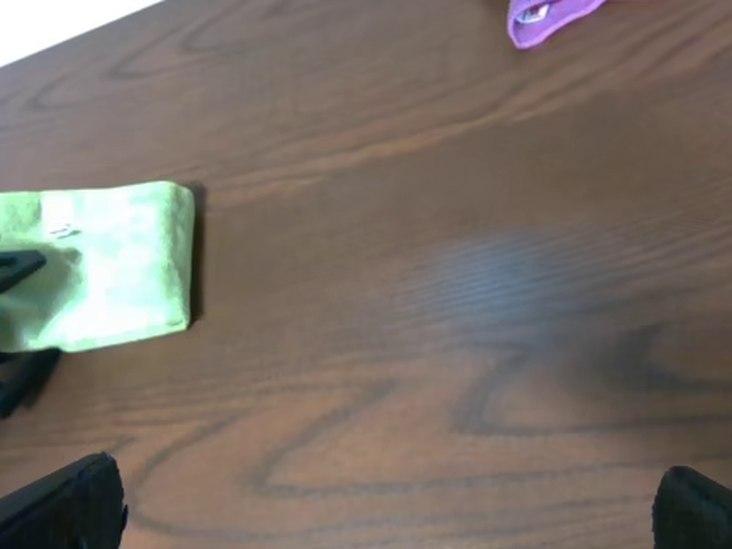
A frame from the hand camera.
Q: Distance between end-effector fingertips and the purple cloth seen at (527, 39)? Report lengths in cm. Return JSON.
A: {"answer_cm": 43.0}
